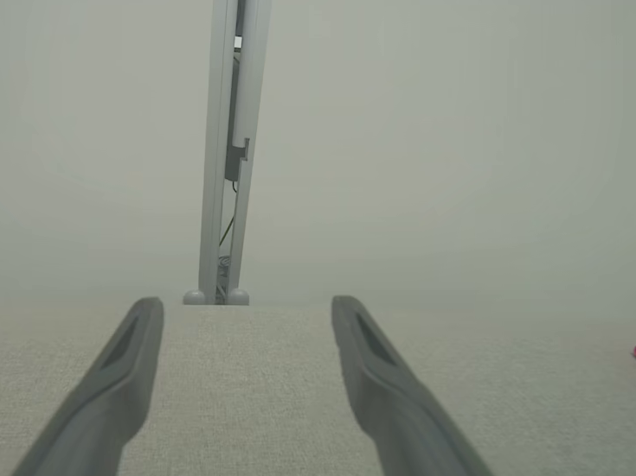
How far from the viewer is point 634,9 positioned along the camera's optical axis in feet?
2.442

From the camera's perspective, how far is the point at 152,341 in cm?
8.4

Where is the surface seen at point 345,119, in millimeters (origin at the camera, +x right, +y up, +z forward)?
(40, 181, 687)

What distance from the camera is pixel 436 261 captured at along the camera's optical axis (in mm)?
819

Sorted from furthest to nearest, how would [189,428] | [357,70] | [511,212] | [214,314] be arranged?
[511,212], [357,70], [214,314], [189,428]

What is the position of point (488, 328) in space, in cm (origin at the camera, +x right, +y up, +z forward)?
(17.9, -9.8, 47.3)

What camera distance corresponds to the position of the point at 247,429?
0.845 ft

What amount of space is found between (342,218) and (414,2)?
32.7cm

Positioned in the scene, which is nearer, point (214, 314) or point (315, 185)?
point (214, 314)

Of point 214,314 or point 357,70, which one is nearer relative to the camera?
point 214,314

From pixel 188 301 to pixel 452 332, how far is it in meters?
0.440

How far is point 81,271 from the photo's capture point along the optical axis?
25.13 inches

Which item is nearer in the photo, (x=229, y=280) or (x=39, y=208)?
(x=39, y=208)

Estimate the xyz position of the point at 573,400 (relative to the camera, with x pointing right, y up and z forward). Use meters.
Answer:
(0.206, -0.133, 0.361)

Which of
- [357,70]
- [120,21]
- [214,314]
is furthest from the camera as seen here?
[357,70]

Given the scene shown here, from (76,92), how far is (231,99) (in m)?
0.217

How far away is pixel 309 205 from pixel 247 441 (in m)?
0.504

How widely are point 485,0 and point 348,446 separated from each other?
667 mm

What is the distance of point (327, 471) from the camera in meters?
0.240

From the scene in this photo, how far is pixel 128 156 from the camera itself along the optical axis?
1.978ft

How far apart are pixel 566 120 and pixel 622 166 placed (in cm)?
16.0

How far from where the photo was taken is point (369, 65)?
0.668 metres

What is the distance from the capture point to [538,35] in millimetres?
721
